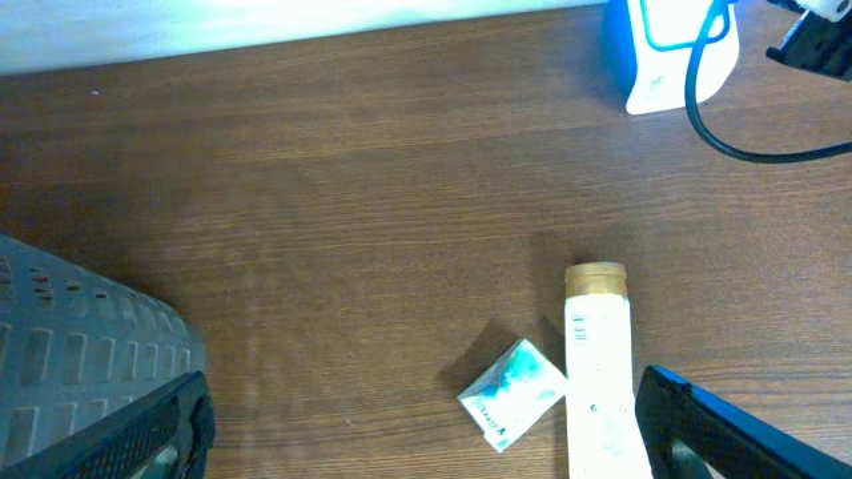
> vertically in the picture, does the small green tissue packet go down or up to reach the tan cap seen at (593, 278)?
up
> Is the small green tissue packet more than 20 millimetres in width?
yes
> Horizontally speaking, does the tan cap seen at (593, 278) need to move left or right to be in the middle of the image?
left
